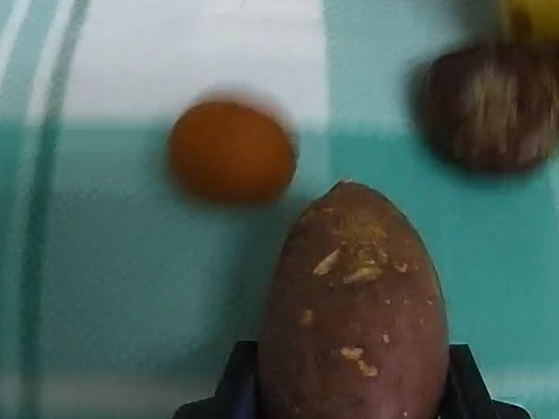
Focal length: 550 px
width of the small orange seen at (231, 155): 0.03 m.
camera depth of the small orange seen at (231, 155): 0.12 m.
